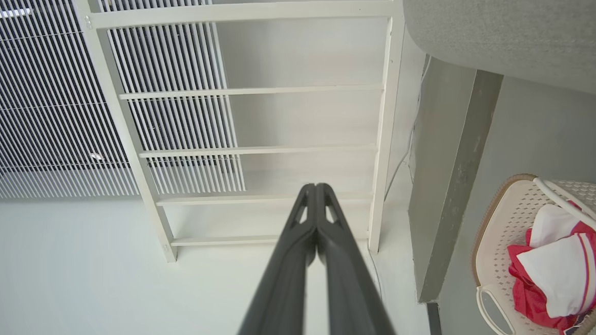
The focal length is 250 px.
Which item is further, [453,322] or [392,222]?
[392,222]

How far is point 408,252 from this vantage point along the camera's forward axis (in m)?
0.99

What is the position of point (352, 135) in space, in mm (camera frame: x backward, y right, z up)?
(-1048, 230, 134)

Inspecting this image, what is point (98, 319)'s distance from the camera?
3.278ft

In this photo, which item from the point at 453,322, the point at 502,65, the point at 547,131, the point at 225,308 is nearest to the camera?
the point at 502,65

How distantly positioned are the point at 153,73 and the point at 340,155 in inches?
28.56

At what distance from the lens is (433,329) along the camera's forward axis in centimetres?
89.5

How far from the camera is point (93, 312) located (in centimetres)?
101.1

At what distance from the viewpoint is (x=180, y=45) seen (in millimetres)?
740

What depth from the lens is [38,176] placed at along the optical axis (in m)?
1.14

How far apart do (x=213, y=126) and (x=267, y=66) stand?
1.014 feet

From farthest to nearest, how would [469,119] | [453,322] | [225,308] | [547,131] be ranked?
[225,308] → [453,322] → [469,119] → [547,131]

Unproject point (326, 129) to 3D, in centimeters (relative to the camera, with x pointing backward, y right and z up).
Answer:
(-104.0, 12.4, 15.8)

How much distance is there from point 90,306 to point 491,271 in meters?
1.41

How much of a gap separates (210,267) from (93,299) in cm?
50.5

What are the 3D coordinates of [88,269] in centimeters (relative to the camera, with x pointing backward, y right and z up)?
(-108.0, -89.9, -44.1)

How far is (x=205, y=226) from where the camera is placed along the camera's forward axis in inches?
42.95

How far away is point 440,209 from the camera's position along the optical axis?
2.491ft

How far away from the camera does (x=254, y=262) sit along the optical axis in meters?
1.05

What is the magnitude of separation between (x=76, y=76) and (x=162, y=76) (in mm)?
407

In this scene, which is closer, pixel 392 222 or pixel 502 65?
pixel 502 65

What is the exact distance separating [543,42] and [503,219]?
0.41 m

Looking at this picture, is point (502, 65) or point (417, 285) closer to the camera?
point (502, 65)
